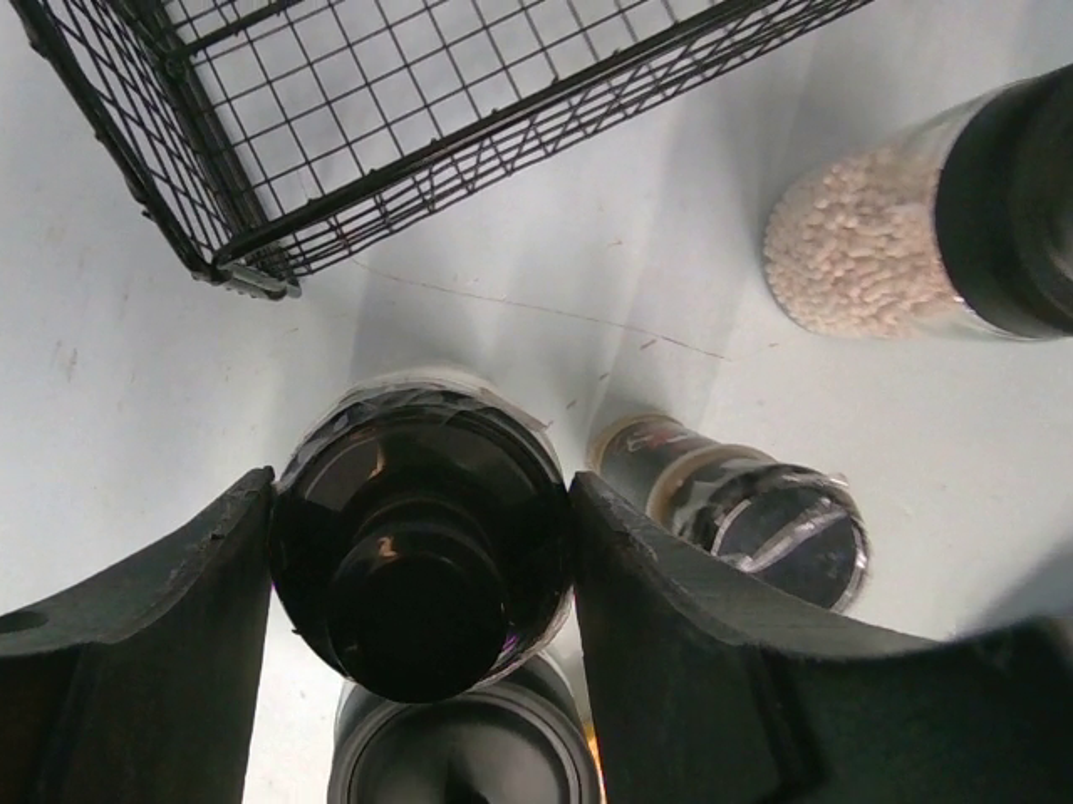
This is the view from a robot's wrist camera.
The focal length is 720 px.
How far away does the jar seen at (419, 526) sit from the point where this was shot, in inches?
3.9

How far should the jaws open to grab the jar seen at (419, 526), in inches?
2.2

